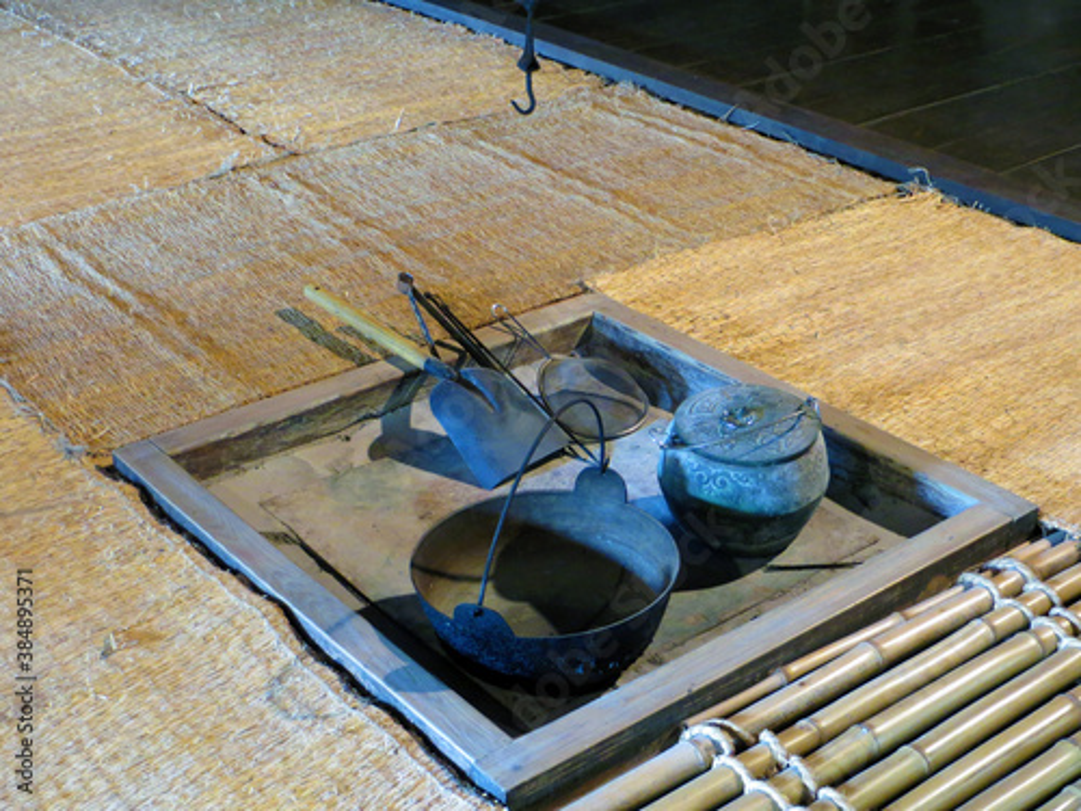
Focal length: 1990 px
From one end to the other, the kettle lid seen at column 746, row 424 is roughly 19 centimetres.
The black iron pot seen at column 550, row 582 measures 34 centimetres across.
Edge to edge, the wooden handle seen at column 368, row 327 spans 3 centimetres.
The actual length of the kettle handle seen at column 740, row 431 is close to 22 centimetres.
